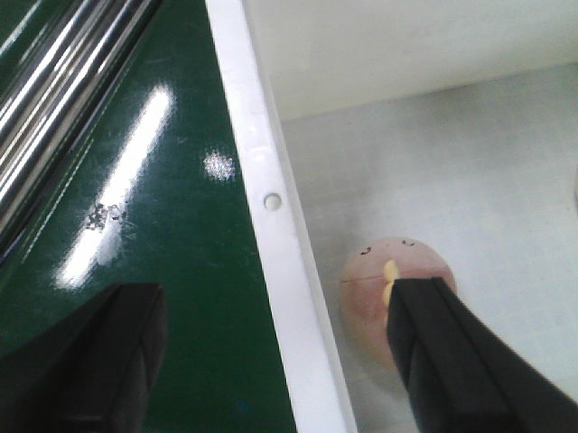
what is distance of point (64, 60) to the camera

I'd estimate 42.8 centimeters.

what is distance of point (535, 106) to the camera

I'd estimate 40.1 centimeters.

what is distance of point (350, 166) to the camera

I'd estimate 39.5 centimeters.

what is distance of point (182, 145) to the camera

I'd estimate 40.5 centimeters.

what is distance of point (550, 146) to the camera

I'd estimate 39.0 centimeters.

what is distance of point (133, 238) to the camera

I'd estimate 38.3 centimeters.

